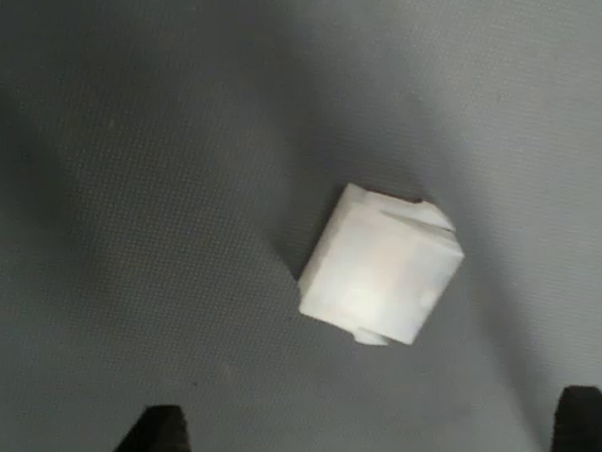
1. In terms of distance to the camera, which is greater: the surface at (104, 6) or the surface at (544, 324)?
surface at (544, 324)
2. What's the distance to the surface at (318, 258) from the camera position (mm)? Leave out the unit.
141
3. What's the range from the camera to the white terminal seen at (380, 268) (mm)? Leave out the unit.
138
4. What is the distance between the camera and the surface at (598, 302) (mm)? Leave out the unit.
153
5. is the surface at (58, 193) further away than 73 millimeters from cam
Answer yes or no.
Yes.
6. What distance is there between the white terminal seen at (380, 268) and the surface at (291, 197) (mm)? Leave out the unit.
22
